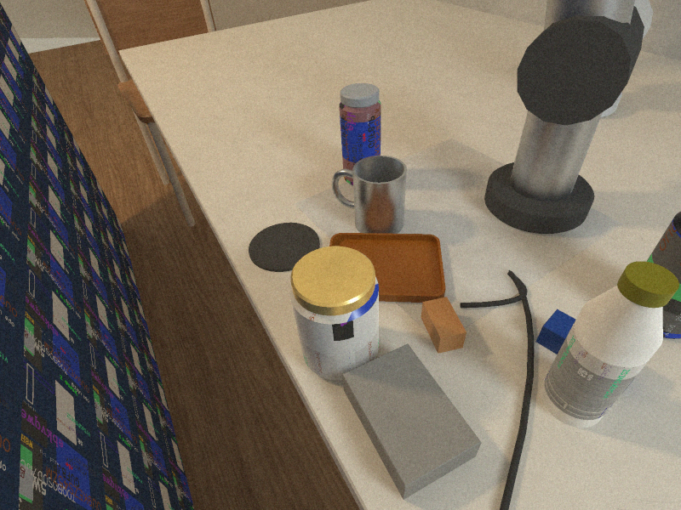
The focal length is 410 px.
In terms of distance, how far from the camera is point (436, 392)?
35.6cm

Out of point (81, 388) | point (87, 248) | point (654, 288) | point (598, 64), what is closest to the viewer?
point (654, 288)

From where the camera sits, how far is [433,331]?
418 millimetres

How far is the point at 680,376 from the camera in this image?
38.4 cm

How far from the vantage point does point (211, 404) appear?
105.9 centimetres

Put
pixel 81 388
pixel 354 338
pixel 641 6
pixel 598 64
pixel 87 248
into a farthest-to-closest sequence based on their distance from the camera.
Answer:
1. pixel 87 248
2. pixel 641 6
3. pixel 81 388
4. pixel 598 64
5. pixel 354 338

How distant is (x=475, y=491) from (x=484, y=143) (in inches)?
22.90

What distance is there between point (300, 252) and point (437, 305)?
198 mm

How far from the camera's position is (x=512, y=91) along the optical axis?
888 mm

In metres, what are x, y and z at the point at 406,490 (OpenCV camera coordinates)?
(0.050, 0.180, 0.310)

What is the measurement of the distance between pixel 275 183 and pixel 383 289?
0.970 feet

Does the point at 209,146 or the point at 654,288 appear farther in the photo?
the point at 209,146

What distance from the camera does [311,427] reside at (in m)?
0.998

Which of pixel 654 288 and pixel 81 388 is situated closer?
pixel 654 288

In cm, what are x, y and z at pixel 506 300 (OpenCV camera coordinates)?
(18.5, 5.1, 45.6)

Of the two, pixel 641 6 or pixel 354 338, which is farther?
pixel 641 6

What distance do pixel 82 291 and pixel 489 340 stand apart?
27.74 inches

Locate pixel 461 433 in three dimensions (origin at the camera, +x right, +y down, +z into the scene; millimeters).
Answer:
(98, 144, 329)

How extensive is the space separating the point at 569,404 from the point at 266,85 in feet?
3.063

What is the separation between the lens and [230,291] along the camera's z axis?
4.430 feet

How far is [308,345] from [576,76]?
38.2 cm

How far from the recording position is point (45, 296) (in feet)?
1.855

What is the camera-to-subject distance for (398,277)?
496mm
